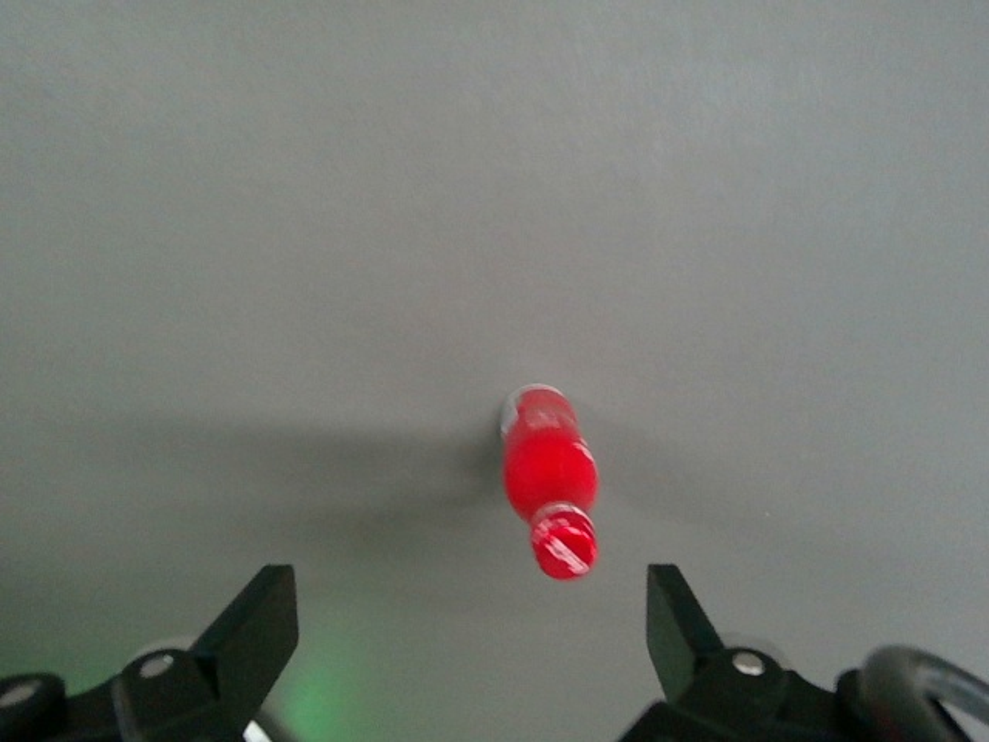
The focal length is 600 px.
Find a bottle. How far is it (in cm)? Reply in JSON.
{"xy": [550, 472], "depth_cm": 29.1}
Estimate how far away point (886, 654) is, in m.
0.113
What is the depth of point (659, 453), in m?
0.439
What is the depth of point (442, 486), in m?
0.438
